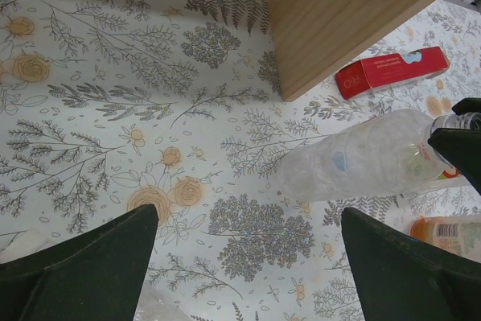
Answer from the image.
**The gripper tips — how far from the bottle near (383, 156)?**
4.9 in.

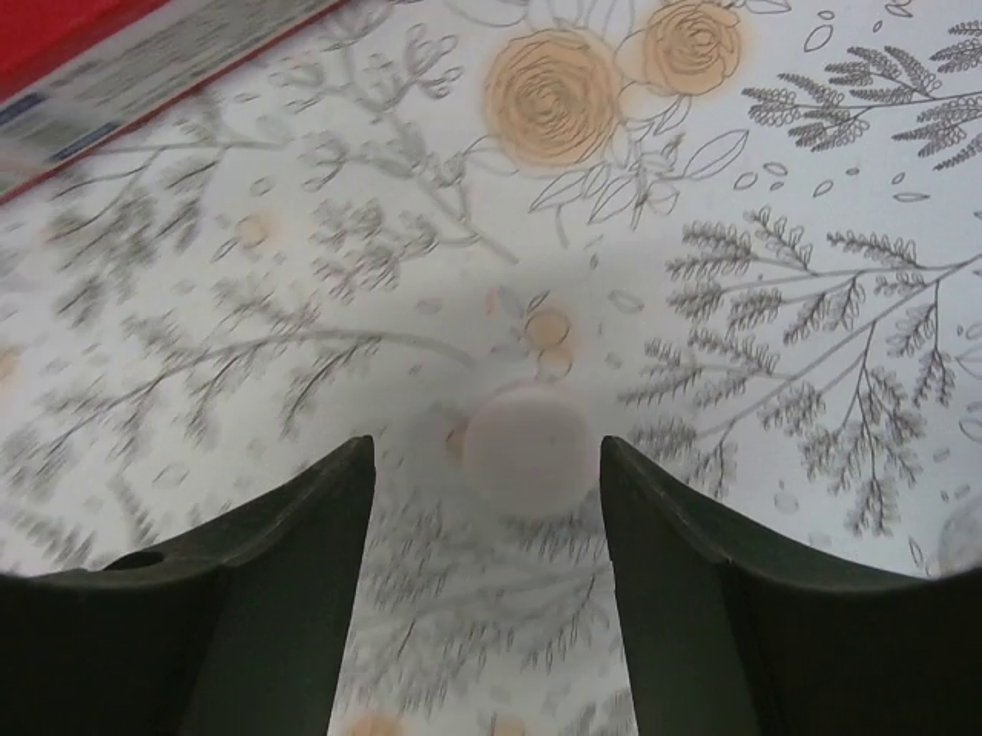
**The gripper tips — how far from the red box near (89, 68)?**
5.3 in.

